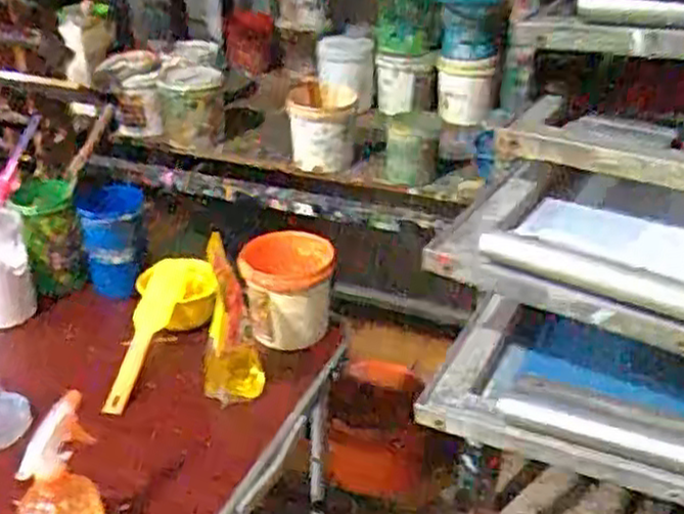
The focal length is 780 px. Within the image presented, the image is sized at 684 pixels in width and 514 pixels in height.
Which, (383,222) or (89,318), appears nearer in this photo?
(89,318)

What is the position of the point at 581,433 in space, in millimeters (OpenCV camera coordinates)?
(213, 157, 706)

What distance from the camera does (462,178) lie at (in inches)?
50.78

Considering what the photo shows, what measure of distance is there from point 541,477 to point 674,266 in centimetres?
81.3

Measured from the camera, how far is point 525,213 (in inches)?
33.75

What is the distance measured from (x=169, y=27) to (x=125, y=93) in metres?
0.340

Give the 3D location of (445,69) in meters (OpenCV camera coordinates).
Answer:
(0.195, -0.354, 1.485)

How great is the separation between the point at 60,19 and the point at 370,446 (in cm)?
98.6

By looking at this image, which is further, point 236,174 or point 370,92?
point 370,92

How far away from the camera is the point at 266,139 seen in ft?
4.563

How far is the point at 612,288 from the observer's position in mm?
657

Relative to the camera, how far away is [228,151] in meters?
1.424

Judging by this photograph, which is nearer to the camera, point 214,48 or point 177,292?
point 177,292

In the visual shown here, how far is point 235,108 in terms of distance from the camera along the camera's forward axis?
1.394m

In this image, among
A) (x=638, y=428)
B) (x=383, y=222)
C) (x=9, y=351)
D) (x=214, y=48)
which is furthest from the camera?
(x=214, y=48)

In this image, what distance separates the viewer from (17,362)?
1141 millimetres

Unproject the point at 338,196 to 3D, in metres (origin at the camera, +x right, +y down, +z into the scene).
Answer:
(-0.005, -0.102, 1.312)

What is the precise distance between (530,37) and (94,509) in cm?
65.6

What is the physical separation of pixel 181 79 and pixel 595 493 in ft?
3.568

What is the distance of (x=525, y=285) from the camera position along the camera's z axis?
0.706 meters

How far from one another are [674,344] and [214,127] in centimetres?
94.5

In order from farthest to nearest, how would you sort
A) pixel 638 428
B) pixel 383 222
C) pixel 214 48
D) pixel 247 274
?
pixel 214 48 → pixel 383 222 → pixel 247 274 → pixel 638 428

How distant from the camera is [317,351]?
1.127 metres
